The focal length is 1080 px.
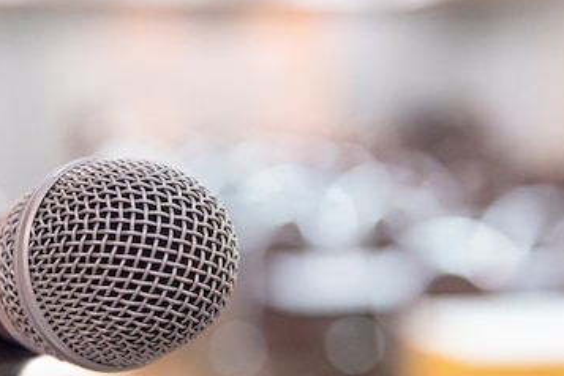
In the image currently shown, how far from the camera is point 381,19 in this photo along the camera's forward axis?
567 inches

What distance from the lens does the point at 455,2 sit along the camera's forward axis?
1431 centimetres

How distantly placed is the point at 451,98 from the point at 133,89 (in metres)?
4.40

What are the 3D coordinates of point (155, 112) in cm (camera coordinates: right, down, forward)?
(-160, -95, 1372)

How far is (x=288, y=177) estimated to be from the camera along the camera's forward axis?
28.9 ft

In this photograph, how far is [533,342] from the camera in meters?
2.47

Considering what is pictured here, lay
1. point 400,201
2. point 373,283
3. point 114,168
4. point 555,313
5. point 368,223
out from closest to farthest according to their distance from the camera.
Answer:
point 114,168
point 555,313
point 373,283
point 368,223
point 400,201

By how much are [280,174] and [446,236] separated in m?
3.72

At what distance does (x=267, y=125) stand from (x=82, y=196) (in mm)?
13466

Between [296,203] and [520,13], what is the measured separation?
26.2 ft

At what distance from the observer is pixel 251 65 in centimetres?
1394

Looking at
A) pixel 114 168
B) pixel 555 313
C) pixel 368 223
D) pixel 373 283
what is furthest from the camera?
pixel 368 223

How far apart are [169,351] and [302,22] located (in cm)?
1359

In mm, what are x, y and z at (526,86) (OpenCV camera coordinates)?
(3114, -1294, 13868)

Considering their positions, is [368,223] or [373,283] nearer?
[373,283]

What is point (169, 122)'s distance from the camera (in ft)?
44.9

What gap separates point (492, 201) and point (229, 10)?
6.28m

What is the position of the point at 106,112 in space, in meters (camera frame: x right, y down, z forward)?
(-2.18, -0.93, 13.41)

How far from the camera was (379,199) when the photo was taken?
6.95m

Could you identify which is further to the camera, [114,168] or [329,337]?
[329,337]

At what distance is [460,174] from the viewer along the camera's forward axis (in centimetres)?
1125

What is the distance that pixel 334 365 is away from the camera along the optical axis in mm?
4999

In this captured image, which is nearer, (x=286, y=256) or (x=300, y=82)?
(x=286, y=256)
